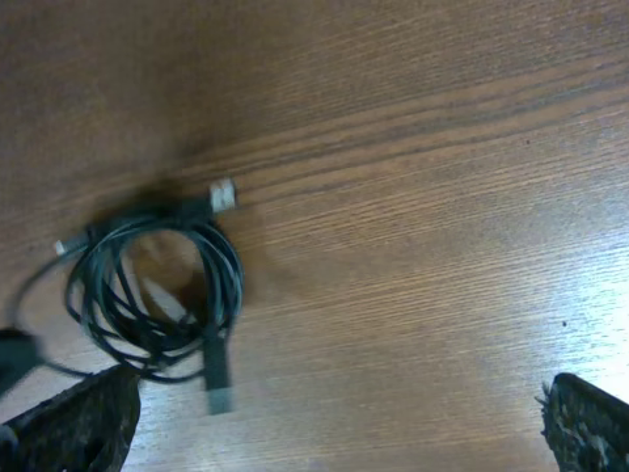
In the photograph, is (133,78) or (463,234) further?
(133,78)

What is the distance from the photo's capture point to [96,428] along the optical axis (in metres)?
0.08

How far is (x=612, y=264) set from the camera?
0.22 meters

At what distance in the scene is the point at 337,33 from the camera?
222mm

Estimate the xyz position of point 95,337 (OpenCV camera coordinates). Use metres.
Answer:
(-0.141, 0.066, 0.284)

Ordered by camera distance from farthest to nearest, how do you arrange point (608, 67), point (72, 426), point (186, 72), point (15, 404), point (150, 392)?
point (15, 404) > point (150, 392) > point (186, 72) > point (608, 67) > point (72, 426)

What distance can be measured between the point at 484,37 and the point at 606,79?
0.209ft

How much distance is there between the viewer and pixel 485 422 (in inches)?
9.94

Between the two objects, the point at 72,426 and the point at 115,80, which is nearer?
the point at 72,426

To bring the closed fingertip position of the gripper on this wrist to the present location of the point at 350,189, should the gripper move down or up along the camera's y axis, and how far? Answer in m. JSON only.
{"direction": "up", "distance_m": 0.061}

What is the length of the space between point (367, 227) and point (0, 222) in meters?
0.24

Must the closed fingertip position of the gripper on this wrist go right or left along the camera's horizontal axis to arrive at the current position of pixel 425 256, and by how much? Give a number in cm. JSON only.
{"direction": "right", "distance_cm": 5.6}

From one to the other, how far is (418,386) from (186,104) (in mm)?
216

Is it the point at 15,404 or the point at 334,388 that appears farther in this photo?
the point at 15,404

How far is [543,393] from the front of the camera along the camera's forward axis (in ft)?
0.79

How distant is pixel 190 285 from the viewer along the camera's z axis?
0.899ft

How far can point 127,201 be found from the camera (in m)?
0.27

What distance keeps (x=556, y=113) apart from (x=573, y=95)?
0.038ft

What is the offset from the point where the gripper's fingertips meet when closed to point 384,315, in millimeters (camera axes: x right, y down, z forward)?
(35, 12, 156)

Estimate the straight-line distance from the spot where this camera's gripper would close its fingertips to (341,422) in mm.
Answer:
199

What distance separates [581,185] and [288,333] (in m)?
0.19

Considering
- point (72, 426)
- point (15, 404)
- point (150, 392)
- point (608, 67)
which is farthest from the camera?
point (15, 404)

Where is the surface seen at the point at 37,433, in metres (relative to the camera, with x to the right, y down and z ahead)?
(-0.042, 0.030, 0.068)

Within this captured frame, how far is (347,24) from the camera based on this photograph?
22.0cm

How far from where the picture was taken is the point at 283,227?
252mm

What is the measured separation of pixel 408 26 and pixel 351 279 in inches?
5.53

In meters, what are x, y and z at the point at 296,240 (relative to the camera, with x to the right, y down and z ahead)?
(-0.010, 0.003, 0.252)
